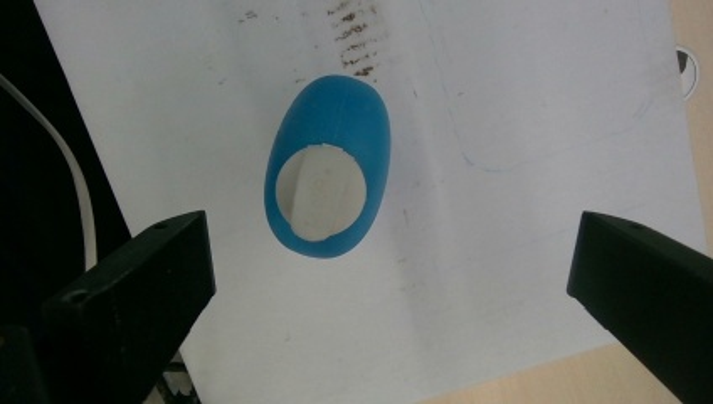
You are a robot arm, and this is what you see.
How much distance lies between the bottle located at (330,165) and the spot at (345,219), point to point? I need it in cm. 2.0 cm
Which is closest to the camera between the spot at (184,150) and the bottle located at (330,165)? the bottle located at (330,165)
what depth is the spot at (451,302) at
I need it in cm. 33.9 cm
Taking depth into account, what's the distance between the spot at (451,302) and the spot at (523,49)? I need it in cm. 23.1 cm
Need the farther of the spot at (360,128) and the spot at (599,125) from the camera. the spot at (599,125)
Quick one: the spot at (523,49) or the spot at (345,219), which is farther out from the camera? the spot at (523,49)
